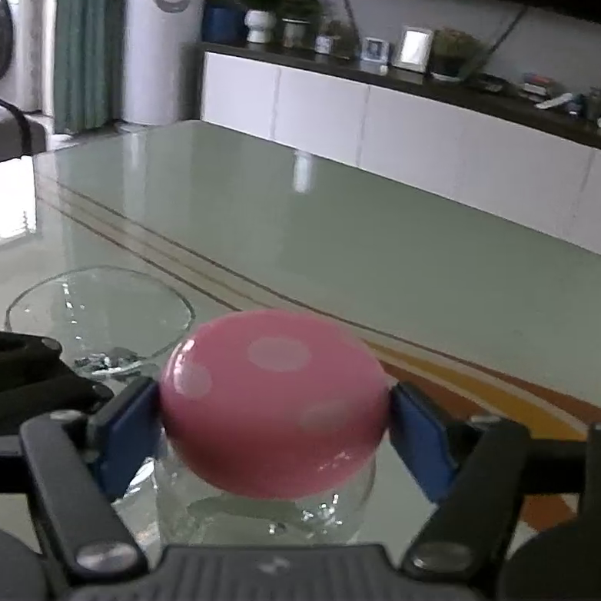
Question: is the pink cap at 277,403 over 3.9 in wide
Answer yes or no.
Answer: No

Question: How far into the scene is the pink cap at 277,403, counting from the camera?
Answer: 12.2 cm

